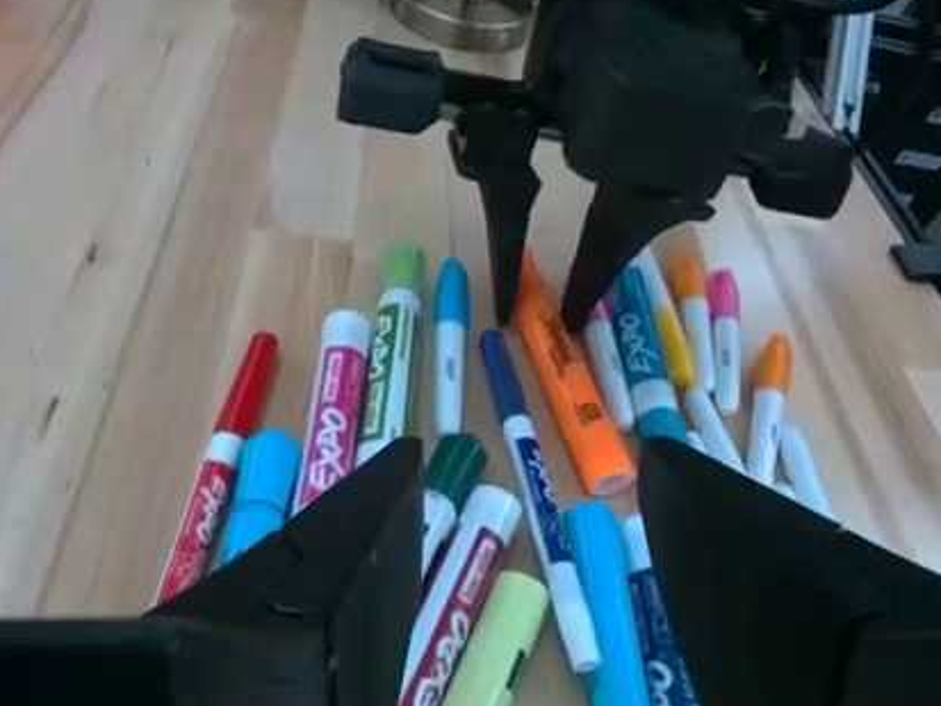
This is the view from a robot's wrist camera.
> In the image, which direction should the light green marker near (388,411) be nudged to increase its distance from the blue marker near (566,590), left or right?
left
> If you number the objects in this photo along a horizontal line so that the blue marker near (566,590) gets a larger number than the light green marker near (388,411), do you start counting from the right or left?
left
